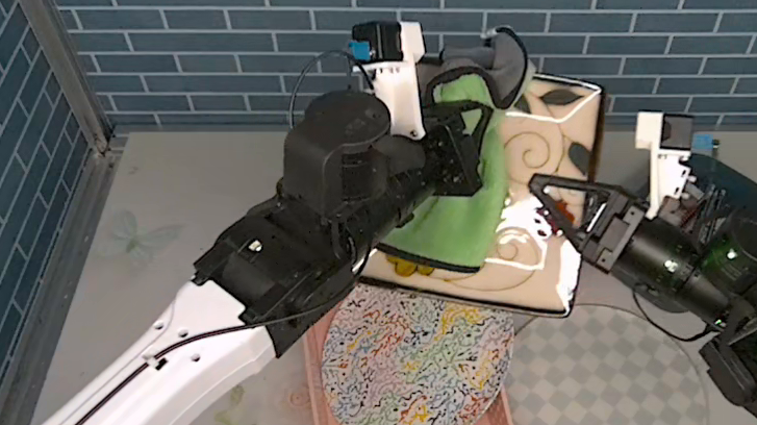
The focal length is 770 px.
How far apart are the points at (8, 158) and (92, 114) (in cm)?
21.3
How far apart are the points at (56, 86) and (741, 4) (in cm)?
101.4
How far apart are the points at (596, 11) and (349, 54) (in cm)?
63.2
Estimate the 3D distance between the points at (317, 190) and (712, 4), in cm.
81.0
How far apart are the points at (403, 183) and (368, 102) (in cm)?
8.3
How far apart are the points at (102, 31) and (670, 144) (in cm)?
85.7
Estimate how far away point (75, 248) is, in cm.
110.9
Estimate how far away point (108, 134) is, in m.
1.256
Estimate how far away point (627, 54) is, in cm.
116.4
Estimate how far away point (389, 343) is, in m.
0.951
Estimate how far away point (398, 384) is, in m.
0.914
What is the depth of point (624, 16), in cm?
110.4
